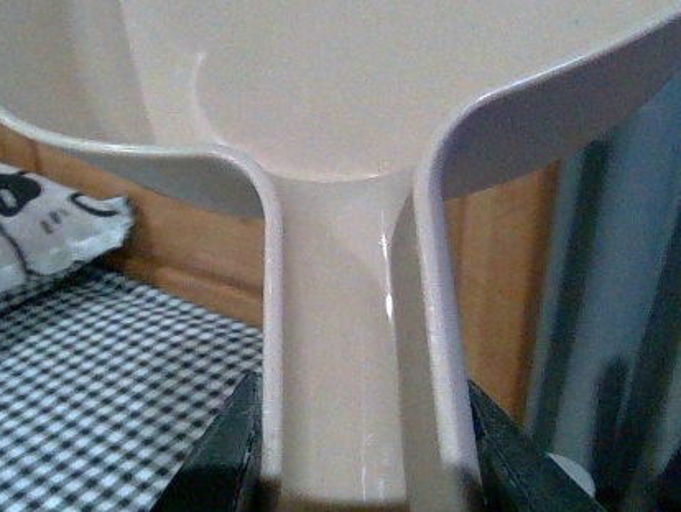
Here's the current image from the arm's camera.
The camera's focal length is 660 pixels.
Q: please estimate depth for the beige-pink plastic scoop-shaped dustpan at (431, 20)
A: 19.5 centimetres
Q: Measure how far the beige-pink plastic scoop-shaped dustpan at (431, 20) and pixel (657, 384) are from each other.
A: 76.5 centimetres
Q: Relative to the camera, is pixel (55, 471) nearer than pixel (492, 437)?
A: no
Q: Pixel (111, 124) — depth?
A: 21.6 centimetres
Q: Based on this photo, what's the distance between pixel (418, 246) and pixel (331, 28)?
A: 12.8 centimetres
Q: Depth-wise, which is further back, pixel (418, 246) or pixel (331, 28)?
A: pixel (331, 28)
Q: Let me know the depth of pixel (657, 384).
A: 83.0 centimetres
